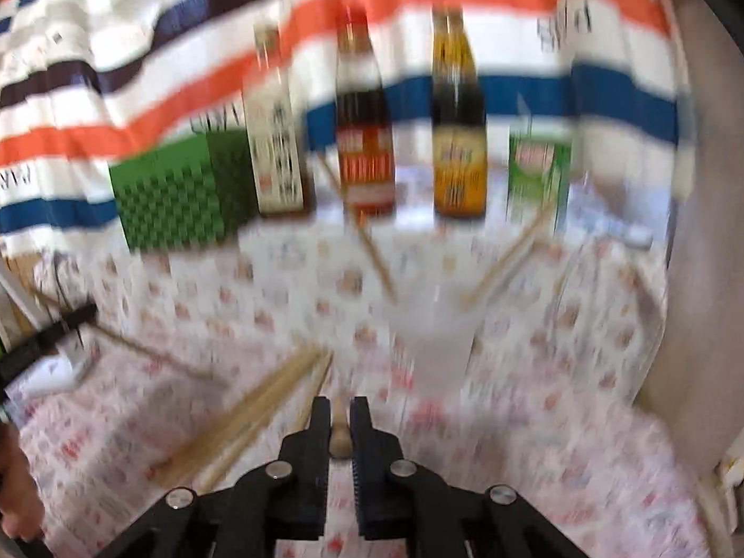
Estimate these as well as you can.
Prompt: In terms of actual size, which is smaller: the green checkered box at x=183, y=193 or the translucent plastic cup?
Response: The translucent plastic cup.

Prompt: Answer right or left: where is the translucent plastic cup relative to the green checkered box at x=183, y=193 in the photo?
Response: Right.

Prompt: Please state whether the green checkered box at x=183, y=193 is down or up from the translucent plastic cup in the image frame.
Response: Up.

